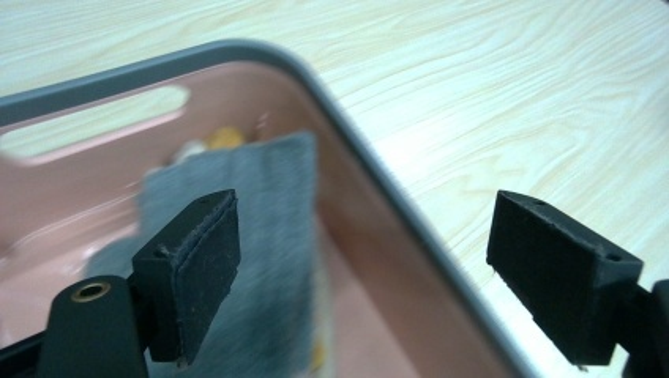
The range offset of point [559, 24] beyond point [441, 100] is 90 millimetres.
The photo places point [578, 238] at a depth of 69 millimetres.
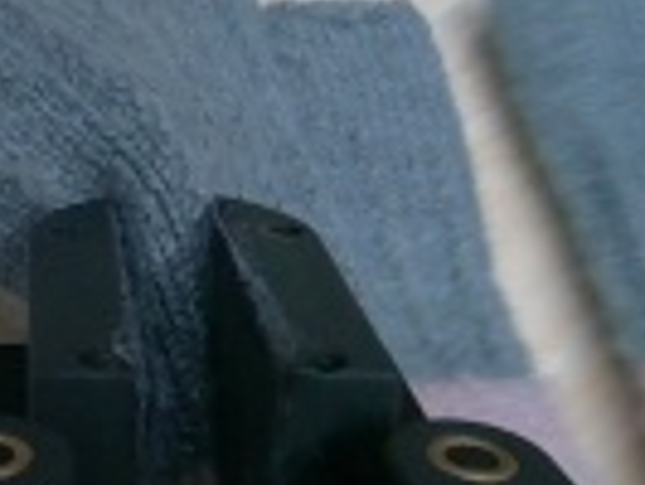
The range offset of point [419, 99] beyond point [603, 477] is 26 millimetres.
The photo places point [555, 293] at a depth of 172 millimetres.
